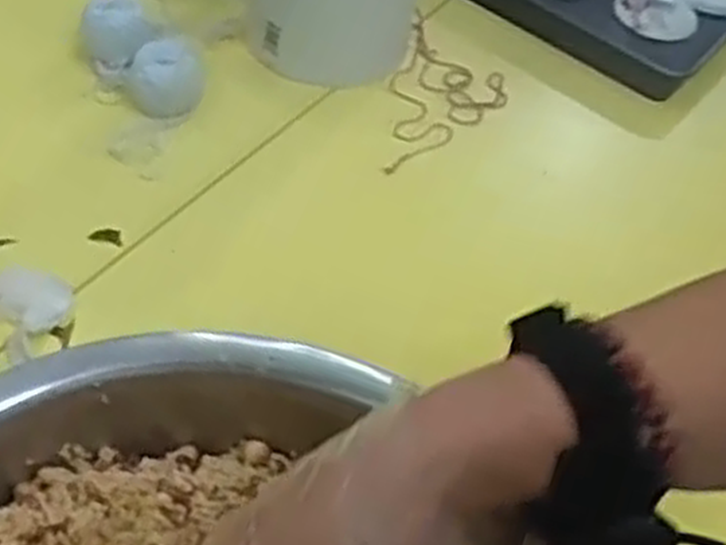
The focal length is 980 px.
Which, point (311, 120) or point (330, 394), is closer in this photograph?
point (330, 394)

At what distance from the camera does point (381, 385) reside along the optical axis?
543 millimetres

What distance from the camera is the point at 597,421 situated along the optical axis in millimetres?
375

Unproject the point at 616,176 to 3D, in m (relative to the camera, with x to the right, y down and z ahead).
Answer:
(0.201, -0.080, 0.846)

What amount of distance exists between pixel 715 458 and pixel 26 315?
441mm

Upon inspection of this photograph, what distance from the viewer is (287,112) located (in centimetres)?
78.9

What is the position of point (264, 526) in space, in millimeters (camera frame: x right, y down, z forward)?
(-37, 92, 367)

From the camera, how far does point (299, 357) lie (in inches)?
21.12

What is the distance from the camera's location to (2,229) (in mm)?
702

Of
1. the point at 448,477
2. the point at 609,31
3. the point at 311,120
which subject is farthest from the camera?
the point at 609,31

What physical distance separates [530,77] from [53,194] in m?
0.410

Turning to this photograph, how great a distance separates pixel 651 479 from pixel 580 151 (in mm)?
488

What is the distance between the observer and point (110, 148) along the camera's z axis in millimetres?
763

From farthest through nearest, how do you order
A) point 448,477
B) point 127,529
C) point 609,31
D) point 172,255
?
point 609,31
point 172,255
point 127,529
point 448,477

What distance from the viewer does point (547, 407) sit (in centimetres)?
35.8

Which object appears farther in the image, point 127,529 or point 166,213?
point 166,213

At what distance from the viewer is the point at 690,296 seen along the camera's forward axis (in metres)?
0.384

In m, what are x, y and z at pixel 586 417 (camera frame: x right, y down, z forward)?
(0.077, 0.051, 0.375)

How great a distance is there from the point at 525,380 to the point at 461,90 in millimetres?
516

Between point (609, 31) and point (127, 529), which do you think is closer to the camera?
point (127, 529)

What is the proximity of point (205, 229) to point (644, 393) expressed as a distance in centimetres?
42.9

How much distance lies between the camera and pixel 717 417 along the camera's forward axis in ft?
1.197

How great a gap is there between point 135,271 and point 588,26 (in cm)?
44.5
